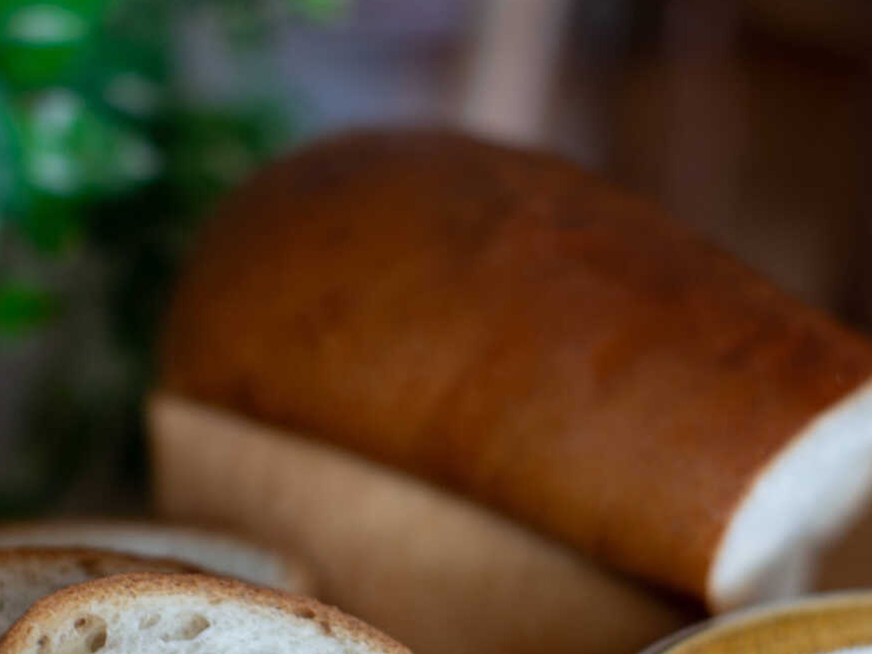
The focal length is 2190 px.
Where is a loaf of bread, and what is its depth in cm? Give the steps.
Position in the image: (507, 412)
Edge pixels: (169, 317), (865, 502)
Span in pixels = sqrt((865 - 169)^2 + (502 - 317)^2) = 720 px
Physical span ≈ 19.2 cm
Depth = focal length * physical span / span in pixels = 2190 * 19.2 / 720 = 58.4 cm
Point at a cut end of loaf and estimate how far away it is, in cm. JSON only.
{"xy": [812, 494], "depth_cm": 58.2}
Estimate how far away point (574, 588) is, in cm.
56.8
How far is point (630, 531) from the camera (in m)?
0.551
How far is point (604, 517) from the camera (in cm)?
55.4
